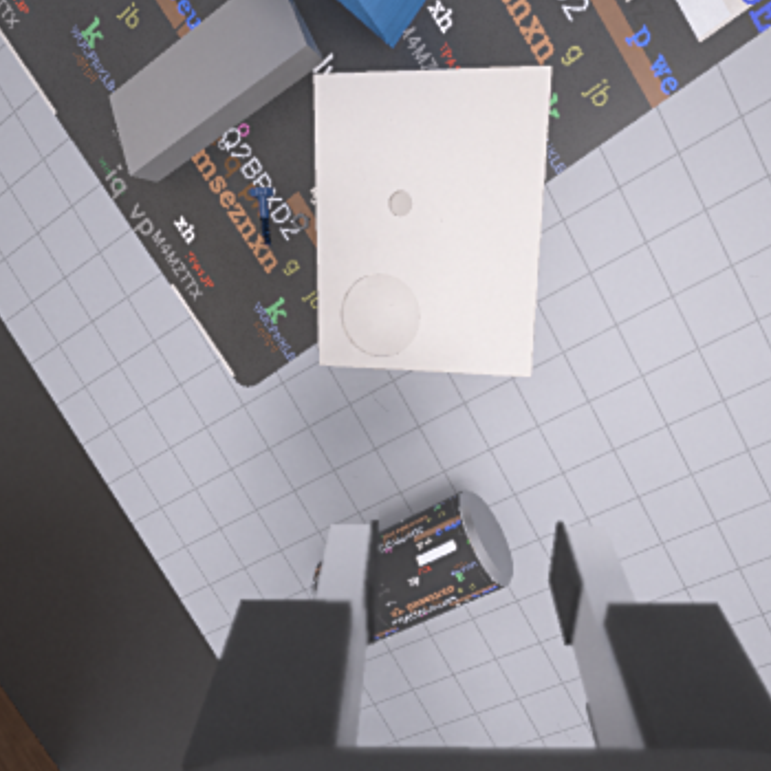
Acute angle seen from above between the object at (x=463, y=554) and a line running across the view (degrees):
31
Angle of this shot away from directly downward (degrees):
18
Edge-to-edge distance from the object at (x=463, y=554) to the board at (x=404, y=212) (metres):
0.075
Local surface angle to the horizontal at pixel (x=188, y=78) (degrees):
25
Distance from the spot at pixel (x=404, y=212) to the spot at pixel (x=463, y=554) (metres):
0.212
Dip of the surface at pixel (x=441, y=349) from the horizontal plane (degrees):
0
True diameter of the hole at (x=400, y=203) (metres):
0.015
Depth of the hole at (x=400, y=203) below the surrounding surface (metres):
0.006
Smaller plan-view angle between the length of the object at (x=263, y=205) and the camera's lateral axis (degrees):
86
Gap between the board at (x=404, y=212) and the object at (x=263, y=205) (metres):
0.032
